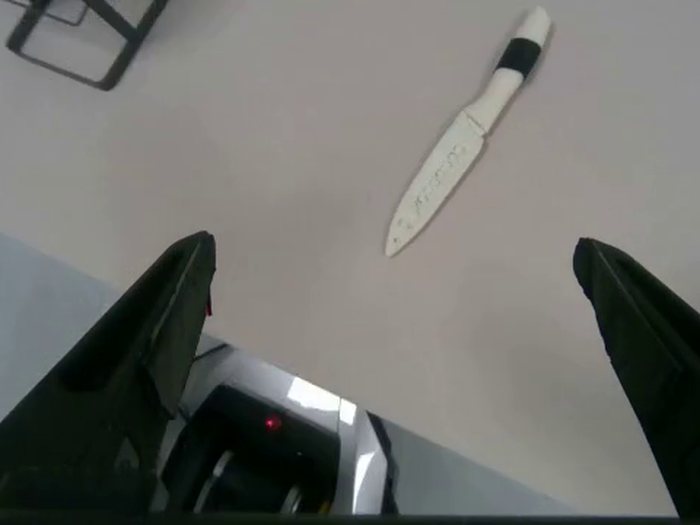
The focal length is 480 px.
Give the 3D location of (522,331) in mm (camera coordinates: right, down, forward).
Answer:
(120, 48, 327)

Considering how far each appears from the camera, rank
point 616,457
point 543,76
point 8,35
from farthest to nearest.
point 8,35 > point 543,76 > point 616,457

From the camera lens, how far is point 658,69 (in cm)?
35.7

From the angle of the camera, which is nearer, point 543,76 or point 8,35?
point 543,76

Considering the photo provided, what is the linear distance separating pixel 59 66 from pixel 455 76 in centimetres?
36.7

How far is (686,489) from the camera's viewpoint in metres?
0.084

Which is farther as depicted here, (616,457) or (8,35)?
(8,35)

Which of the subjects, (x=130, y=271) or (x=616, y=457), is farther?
(x=130, y=271)

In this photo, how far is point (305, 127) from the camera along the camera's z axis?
0.393 meters

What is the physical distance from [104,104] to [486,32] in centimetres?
34.0

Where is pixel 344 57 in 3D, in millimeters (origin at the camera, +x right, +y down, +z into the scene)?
(-4, -174, 404)

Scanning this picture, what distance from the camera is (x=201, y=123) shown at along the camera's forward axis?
0.411 meters

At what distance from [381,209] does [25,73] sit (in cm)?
37.4

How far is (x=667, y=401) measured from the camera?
0.288 ft

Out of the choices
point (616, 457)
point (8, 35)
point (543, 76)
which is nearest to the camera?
point (616, 457)

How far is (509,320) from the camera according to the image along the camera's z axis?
330 mm

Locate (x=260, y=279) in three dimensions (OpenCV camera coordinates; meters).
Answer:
(-0.069, 0.013, 0.368)

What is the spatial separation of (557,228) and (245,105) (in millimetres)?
272

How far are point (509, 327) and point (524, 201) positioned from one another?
9.4 cm

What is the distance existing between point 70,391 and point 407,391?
0.275 meters

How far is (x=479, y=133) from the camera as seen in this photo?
0.362 m

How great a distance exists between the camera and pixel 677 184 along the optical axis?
333mm

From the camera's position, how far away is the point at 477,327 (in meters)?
0.333
